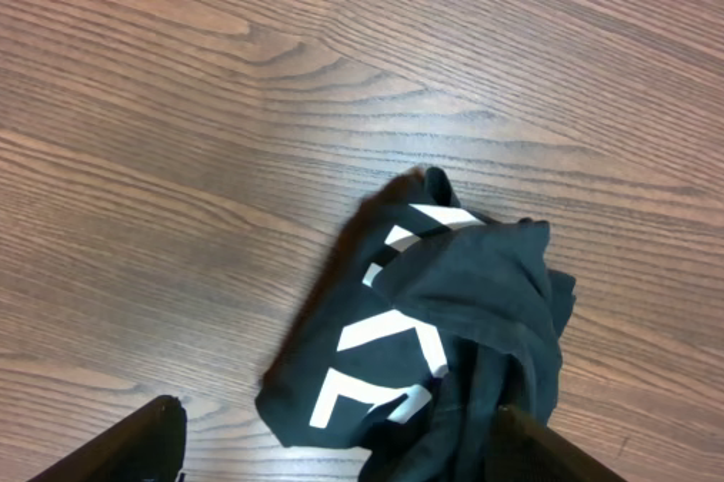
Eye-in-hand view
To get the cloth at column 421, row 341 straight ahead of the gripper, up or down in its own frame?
down
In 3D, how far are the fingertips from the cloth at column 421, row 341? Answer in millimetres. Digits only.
216
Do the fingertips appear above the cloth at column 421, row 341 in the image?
no
